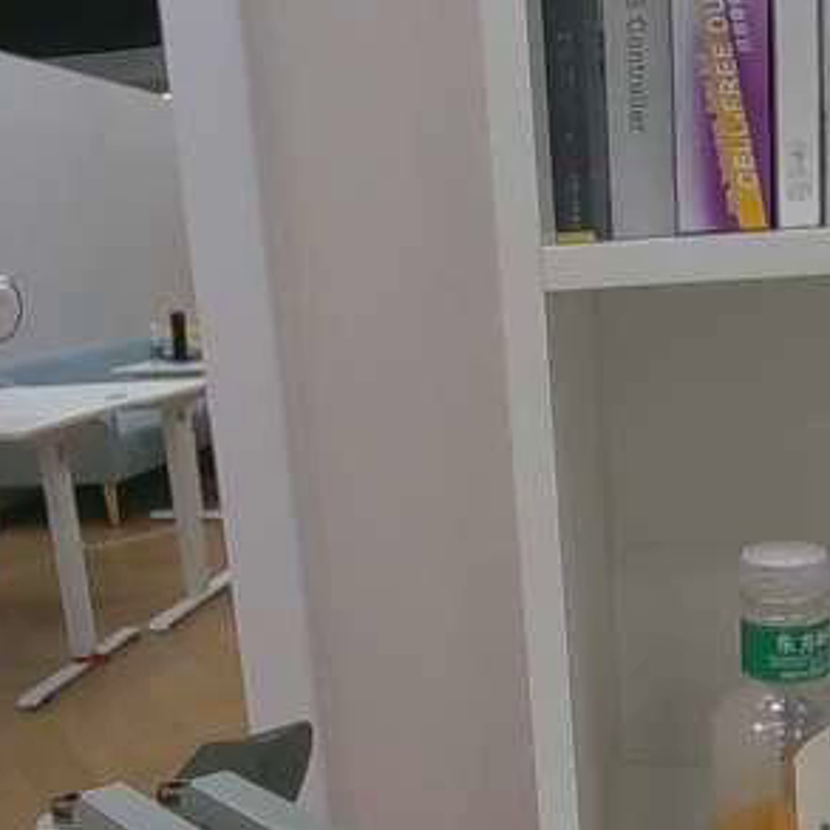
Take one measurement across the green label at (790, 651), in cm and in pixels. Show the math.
Physical size ≈ 3.7 cm
Edge pixels: (743, 651), (828, 651)
Size in the image = 828 - 743 = 85 px
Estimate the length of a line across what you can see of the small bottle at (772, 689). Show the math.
Physical size ≈ 3.8 cm
Edge pixels: (737, 689), (825, 689)
Size in the image = 825 - 737 = 88 px
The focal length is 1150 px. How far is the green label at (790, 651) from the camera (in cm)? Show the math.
Depth = focal length · physical size / size in the image = 1150 · 3.7 / 85 = 50.1 cm
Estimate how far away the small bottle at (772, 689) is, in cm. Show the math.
Depth = focal length · physical size / size in the image = 1150 · 3.8 / 88 = 49.7 cm
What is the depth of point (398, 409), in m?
0.745
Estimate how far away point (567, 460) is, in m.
0.528
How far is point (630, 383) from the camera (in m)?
0.704
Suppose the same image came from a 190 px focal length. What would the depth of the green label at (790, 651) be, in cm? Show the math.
Depth = focal length · physical size / size in the image = 190 · 3.7 / 85 = 8.3 cm
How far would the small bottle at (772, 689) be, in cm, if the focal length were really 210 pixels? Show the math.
Depth = focal length · physical size / size in the image = 210 · 3.8 / 88 = 9.1 cm
